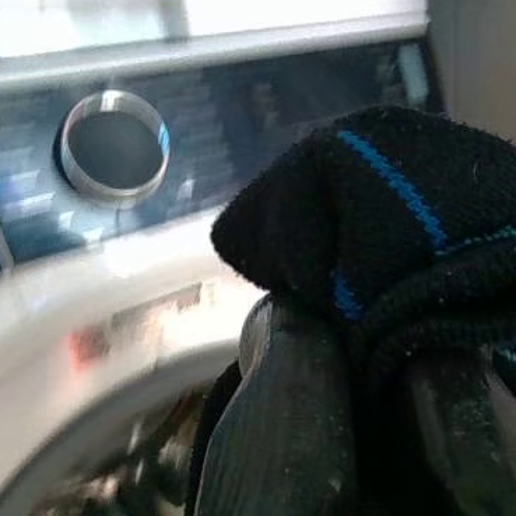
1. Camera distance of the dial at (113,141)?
11.4 inches
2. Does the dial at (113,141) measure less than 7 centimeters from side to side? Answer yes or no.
Yes
